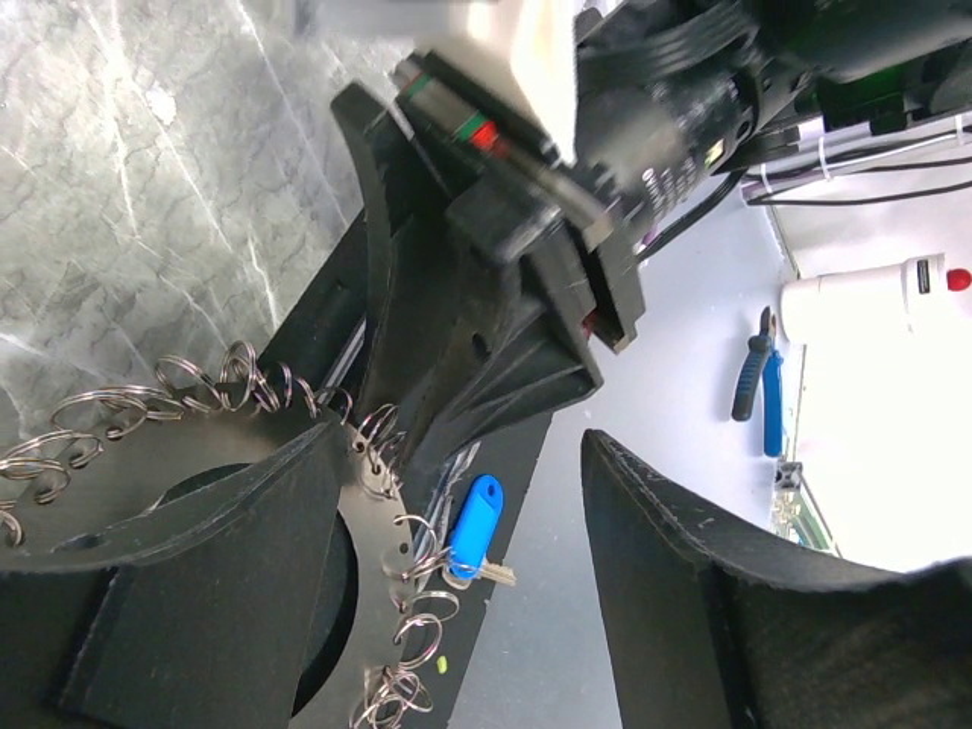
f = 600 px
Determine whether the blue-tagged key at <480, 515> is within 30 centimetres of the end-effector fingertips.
yes
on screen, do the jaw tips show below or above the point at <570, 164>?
below
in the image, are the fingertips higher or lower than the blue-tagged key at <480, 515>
higher
